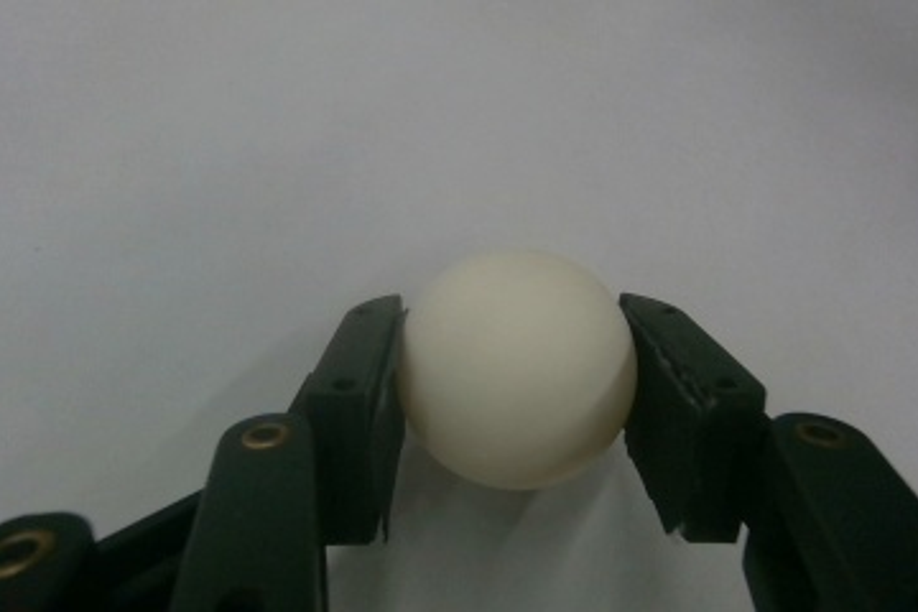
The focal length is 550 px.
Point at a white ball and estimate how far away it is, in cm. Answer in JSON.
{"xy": [518, 355], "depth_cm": 6.7}
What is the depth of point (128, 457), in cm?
10.0
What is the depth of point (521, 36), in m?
0.182
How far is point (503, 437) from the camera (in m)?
0.066
